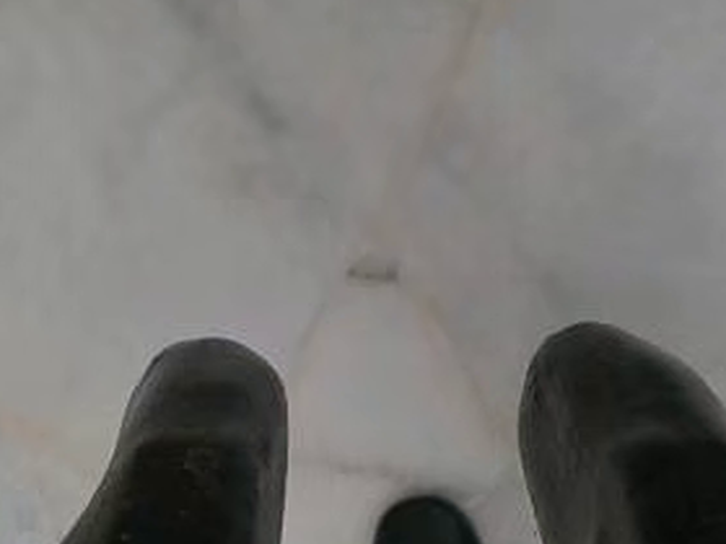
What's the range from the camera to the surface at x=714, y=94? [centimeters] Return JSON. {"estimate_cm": 66.5}
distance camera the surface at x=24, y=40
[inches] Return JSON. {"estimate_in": 27.6}
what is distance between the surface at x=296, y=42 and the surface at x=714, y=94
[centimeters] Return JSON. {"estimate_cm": 26.6}
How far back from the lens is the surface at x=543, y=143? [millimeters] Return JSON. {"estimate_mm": 666}
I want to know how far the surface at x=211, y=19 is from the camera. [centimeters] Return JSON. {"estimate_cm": 69.1}
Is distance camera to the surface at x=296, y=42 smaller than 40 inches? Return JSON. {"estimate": true}
